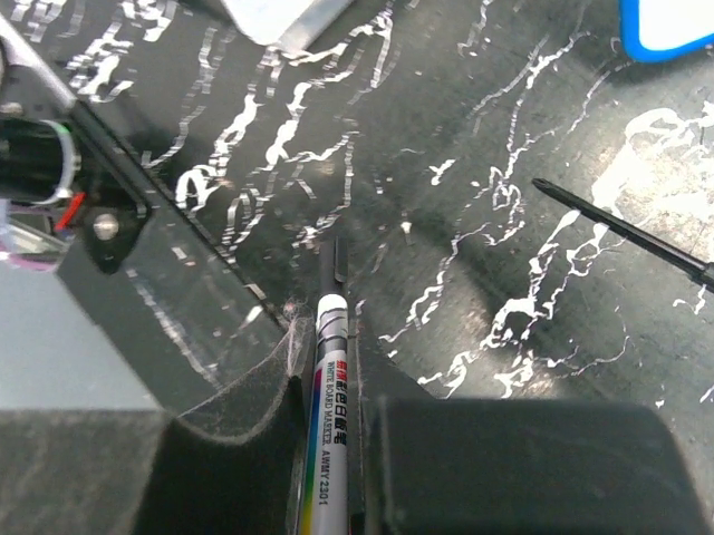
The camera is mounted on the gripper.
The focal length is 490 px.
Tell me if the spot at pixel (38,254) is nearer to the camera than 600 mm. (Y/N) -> Y
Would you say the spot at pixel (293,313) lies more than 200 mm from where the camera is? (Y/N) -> Y
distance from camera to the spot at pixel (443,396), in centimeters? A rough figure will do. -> roughly 26 cm
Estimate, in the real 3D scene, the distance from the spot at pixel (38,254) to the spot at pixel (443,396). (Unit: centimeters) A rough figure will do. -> roughly 36 cm
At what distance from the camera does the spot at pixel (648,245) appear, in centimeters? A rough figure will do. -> roughly 21 cm
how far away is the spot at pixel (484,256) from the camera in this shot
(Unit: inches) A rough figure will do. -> roughly 10 in
